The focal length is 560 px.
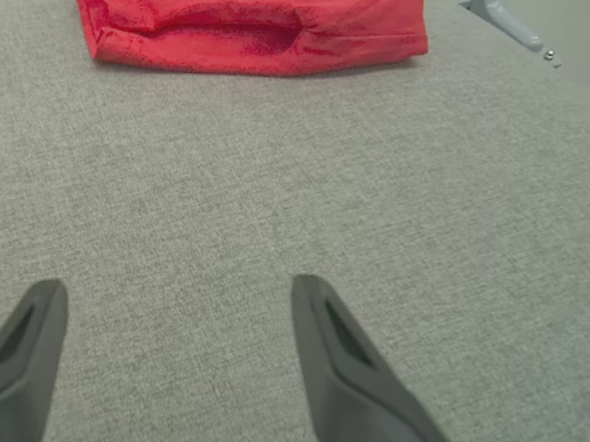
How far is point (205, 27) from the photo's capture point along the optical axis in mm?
269

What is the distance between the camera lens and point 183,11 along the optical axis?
0.860ft

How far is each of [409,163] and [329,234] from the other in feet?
0.175

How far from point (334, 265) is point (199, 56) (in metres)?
0.123

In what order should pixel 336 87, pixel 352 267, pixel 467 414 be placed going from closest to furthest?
1. pixel 467 414
2. pixel 352 267
3. pixel 336 87

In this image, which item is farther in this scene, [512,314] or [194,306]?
[512,314]

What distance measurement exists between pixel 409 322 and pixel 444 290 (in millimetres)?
19

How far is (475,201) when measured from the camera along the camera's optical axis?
234mm

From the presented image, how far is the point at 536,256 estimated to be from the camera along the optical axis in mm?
222

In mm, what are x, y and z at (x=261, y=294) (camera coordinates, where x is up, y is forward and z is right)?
(-24, 186, -11)

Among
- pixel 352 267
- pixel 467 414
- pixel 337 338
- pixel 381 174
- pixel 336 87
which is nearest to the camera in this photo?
pixel 337 338

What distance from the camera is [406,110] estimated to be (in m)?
0.266

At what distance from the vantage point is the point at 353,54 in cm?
27.1

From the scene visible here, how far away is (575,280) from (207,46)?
17.5cm

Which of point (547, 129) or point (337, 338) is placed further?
point (547, 129)

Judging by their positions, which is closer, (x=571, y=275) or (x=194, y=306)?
(x=194, y=306)

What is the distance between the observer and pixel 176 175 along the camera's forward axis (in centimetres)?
21.2

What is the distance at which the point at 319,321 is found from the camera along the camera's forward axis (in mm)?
95

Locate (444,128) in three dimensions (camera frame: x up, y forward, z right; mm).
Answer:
(39, 262, 61)

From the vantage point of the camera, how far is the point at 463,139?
259 mm

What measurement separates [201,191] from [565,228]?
13.3 cm

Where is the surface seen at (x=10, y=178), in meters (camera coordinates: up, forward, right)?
(0.017, 0.196, -0.105)

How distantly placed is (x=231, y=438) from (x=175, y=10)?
0.194 m
